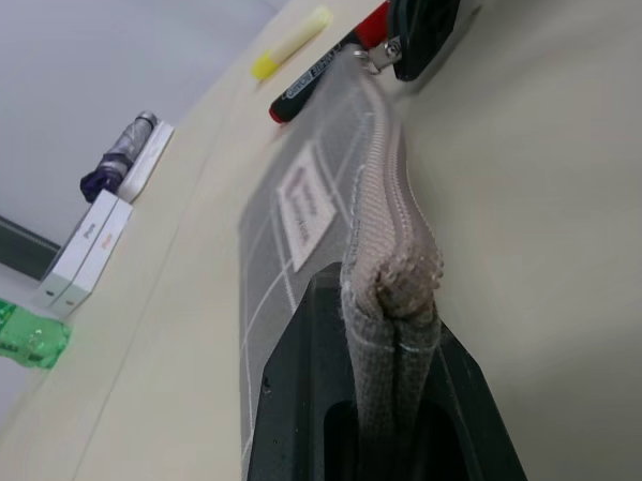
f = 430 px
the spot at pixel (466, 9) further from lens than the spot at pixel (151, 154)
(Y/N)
N
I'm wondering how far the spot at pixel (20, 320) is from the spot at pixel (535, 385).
approximately 51.5 cm
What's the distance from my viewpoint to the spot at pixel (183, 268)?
approximately 32.4 cm
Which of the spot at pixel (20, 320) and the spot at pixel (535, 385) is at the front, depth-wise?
the spot at pixel (535, 385)
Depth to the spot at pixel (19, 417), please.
approximately 46.0 cm
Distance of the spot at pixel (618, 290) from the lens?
approximately 9.3 cm
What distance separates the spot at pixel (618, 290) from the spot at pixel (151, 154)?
approximately 73.2 cm
